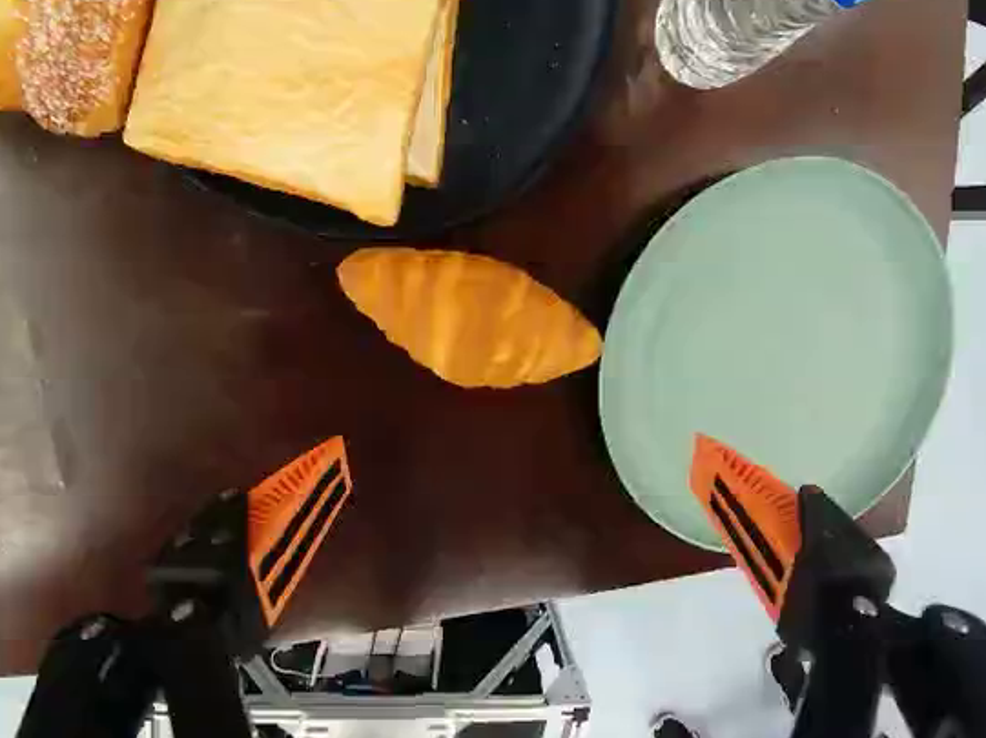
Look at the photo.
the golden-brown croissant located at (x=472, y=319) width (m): 0.064
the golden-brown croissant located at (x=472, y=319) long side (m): 0.117
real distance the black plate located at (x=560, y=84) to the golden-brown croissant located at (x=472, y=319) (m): 0.132
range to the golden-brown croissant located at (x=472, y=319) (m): 0.207
